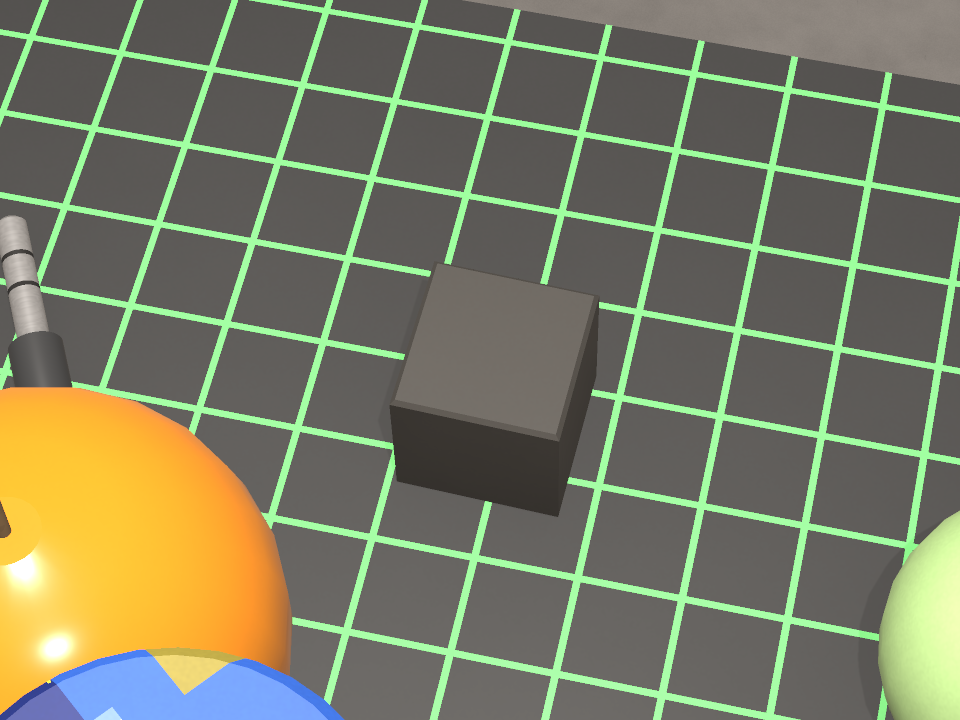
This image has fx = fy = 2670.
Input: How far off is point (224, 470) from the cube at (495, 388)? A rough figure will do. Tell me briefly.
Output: Just about 6 centimeters.
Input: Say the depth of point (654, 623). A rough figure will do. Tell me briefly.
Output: 49 centimeters from the camera.
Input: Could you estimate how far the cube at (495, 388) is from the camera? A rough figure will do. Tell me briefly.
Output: Estimated at 48 centimeters.
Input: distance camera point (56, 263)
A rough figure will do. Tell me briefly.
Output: Close to 53 centimeters.
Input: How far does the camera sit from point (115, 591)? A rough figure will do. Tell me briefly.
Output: Estimated at 42 centimeters.
